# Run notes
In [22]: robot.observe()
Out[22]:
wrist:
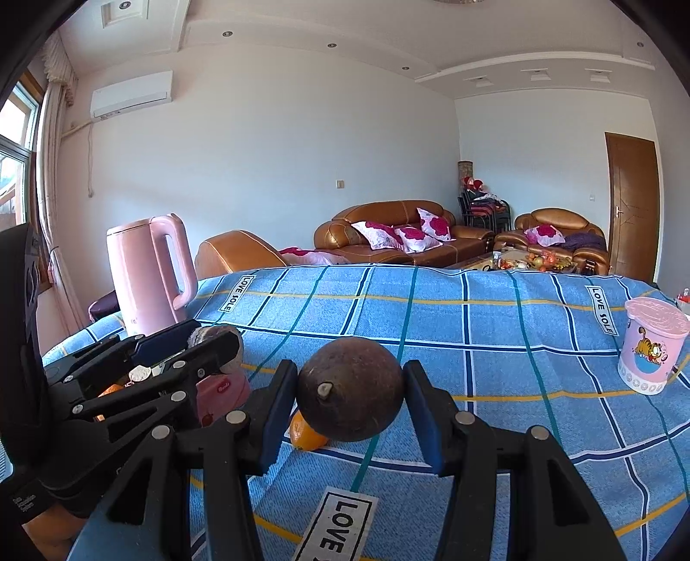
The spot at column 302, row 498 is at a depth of 14.2cm.
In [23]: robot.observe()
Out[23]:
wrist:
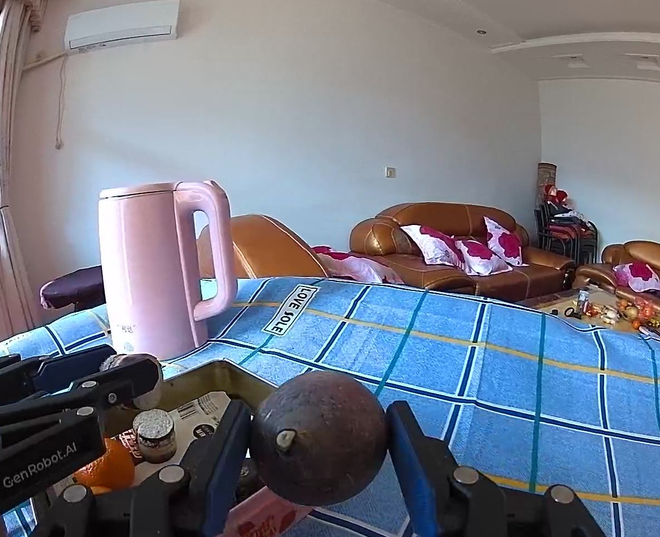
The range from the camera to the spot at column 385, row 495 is 18.7cm.
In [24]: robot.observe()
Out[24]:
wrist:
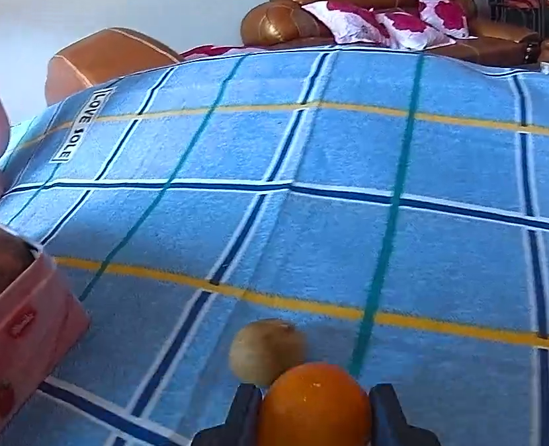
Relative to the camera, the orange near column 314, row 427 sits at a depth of 9.3cm.
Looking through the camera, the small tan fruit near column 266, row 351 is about 13.8cm away.
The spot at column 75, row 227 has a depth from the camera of 27.0cm.
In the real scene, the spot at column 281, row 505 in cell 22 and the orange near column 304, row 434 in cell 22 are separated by 6.0cm, point to point.
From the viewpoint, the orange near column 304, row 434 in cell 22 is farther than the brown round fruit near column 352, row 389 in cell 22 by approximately 8.3cm.
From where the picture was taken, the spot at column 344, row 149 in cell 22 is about 261.8cm away.
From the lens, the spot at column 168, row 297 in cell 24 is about 19.6cm away.
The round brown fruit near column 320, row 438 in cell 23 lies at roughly 8.7cm from the camera.
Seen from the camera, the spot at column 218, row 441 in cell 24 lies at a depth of 7.9cm.
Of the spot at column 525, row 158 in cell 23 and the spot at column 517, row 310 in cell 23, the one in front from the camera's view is the spot at column 517, row 310 in cell 23.
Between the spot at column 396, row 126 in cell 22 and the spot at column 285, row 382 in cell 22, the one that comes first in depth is the spot at column 285, row 382 in cell 22.
